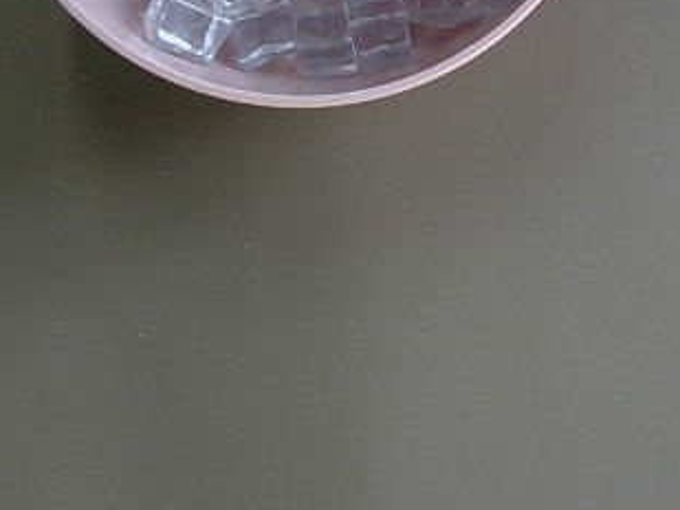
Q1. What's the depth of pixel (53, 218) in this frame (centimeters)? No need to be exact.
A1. That's 42 centimeters.

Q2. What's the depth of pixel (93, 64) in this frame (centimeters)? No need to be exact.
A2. That's 42 centimeters.

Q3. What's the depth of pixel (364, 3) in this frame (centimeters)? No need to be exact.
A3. That's 35 centimeters.

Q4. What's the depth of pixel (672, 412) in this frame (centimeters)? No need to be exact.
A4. That's 40 centimeters.

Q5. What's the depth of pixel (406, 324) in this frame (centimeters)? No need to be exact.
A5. That's 41 centimeters.

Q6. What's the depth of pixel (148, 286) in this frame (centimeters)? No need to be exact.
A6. That's 42 centimeters.

